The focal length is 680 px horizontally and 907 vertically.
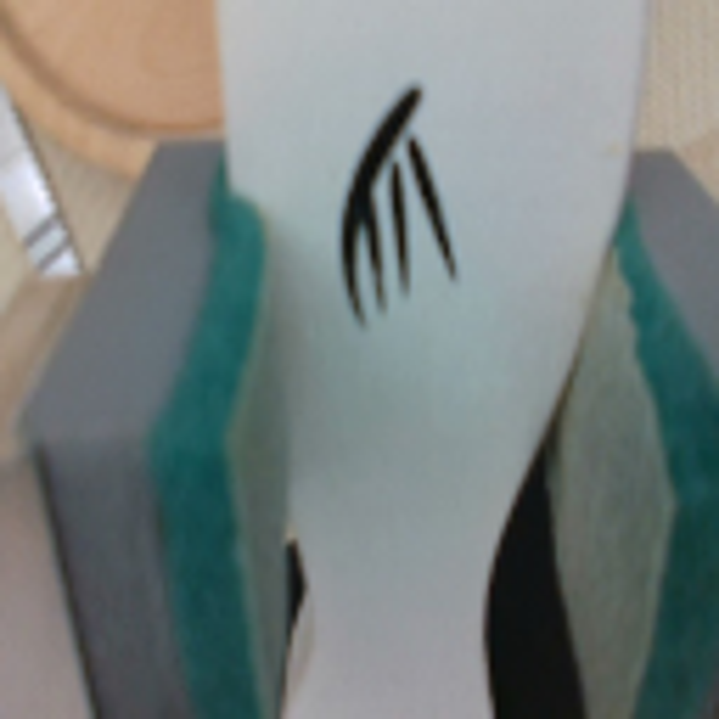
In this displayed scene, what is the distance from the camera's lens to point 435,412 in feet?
0.23

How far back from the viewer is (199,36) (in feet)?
0.64

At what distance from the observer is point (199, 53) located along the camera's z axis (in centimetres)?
19.6

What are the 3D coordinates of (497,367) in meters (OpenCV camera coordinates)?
(0.014, 0.000, 0.067)

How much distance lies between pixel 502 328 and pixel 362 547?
2.4cm

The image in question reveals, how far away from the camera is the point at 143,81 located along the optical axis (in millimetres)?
199

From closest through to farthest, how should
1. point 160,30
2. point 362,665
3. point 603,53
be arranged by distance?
point 603,53, point 362,665, point 160,30

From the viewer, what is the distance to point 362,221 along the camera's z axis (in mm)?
63

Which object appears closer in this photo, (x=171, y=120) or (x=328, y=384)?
(x=328, y=384)

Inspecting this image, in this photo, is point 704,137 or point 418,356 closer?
point 418,356

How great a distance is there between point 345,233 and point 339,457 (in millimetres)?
18

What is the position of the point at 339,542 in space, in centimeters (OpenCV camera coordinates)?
(-0.2, 1.4, 7.5)

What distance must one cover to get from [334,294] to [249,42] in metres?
0.02

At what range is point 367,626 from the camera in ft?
0.26

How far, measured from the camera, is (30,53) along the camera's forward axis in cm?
19.5

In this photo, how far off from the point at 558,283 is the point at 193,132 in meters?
0.16

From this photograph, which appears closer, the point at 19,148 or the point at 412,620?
the point at 412,620

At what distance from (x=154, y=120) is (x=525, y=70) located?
16.5 cm

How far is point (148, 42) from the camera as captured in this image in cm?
19.7

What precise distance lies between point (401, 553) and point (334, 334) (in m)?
0.02

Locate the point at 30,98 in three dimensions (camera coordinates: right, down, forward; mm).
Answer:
(-92, -56, 194)

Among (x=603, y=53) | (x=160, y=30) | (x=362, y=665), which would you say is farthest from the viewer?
(x=160, y=30)

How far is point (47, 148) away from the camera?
20.2cm
